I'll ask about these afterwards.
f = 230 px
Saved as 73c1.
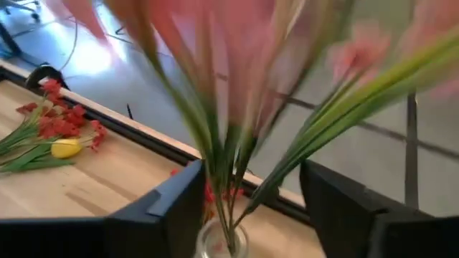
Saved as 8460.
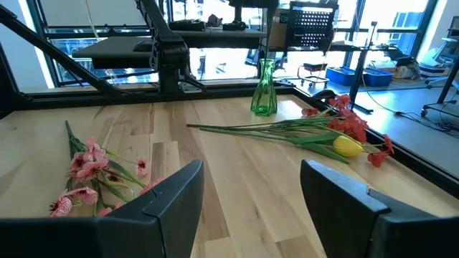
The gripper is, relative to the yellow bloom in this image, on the left.
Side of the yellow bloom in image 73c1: left.
